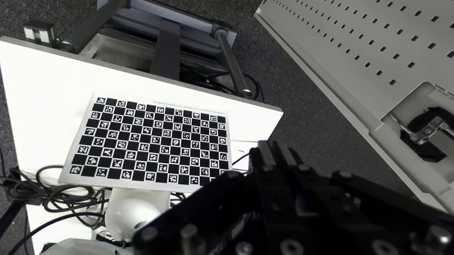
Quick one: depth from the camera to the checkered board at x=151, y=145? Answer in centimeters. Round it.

48

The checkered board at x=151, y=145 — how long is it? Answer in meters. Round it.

0.30

